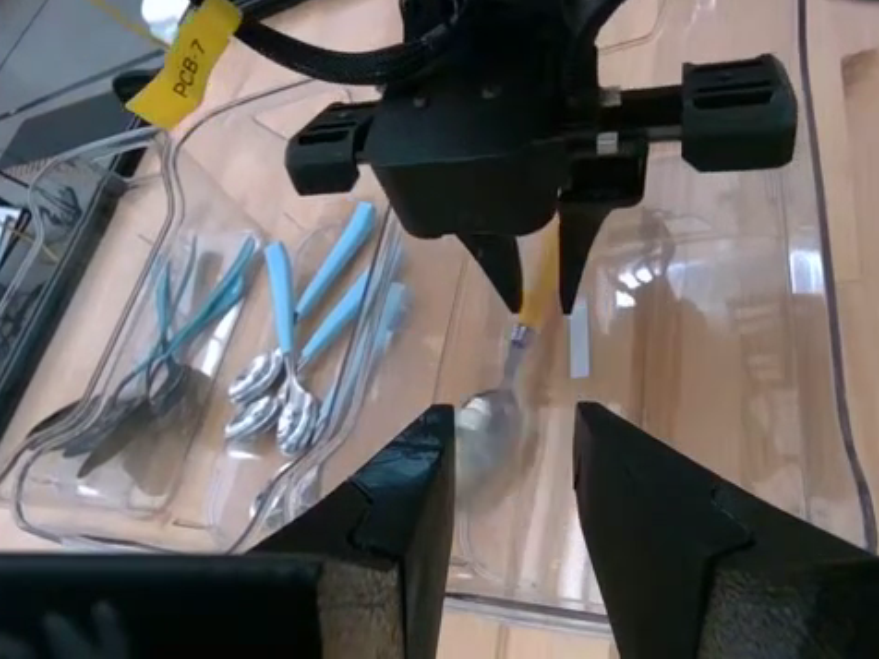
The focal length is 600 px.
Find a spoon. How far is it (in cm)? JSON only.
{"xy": [257, 379], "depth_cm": 38.6}
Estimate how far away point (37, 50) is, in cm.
399.0
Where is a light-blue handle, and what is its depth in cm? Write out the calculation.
Location: (361, 226)
Edge pixels: (302, 318), (372, 205)
Span in the image = √((372 - 302)² + (318 - 205)²) = 133 px
Real span ≈ 9.1 cm
Distance from the camera = focal length · real span / span in the image = 600 · 9.1 / 133 = 41.1 cm
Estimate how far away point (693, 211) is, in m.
0.307
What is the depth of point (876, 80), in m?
0.291
